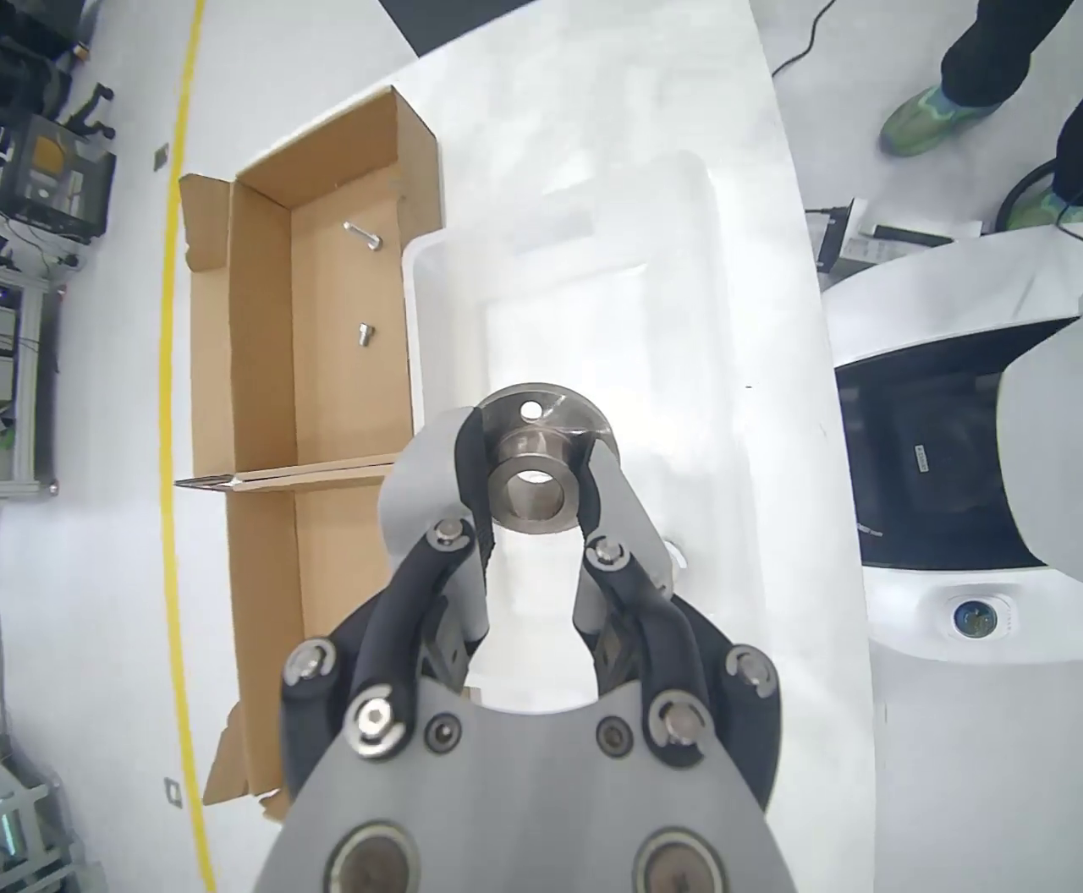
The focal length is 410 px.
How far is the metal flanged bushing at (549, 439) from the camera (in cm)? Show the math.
Physical size ≈ 4.8 cm
Endpoints: (544, 384), (559, 531)
Size in the image = √((559 - 544)² + (531 - 384)²) = 148 px
Distance from the camera = focal length × physical size / size in the image = 410 × 4.8 / 148 = 13.3 cm
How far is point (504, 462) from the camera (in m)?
0.126
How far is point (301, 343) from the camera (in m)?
0.441
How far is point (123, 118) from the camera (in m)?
1.986
